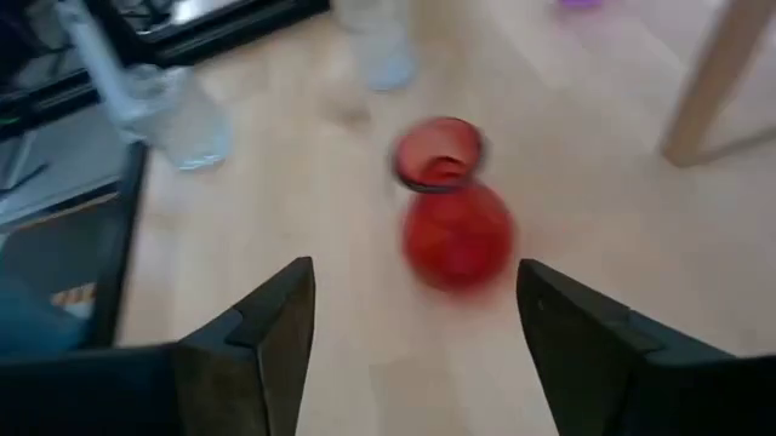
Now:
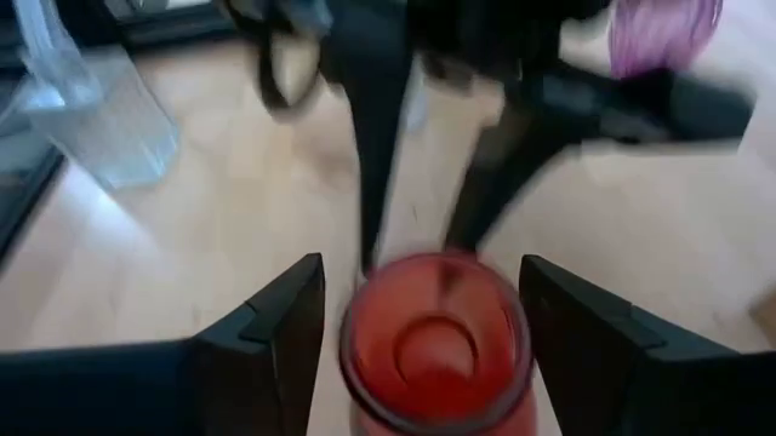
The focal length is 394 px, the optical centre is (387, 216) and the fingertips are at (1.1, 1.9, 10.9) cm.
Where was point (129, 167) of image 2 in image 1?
[200, 151]
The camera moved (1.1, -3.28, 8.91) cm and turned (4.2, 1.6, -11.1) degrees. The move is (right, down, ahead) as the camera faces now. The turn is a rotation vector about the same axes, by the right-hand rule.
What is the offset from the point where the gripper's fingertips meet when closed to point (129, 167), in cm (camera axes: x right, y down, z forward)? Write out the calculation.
Match in image 1: (200, 151)
Lens distortion: small
With the camera's turn undone = (200, 151) rotated by (-4.2, -1.6, 11.1) degrees = (202, 144)
Shift in x = 202 - 129 = 73 px
Pixels from centre = 202 - 387 = -185 px
Depth = (focal length * move right - pixels from centre * move ahead) / shift = (394 * 1.1 - (-185) * 8.91) / 73 = (433.4 - (-1648.35)) / 73 = 2081.75 / 73 = 28.5 cm
Right of the camera ~ -18.9 cm
Down from the camera ~ -3.5 cm
Offset = (right, down, depth) - fingertips = (-18.9, -3.5, 28.5) - (1.1, 1.9, 10.9) = (-20.0, -5.4, 17.6) cm
Between the fingers? no
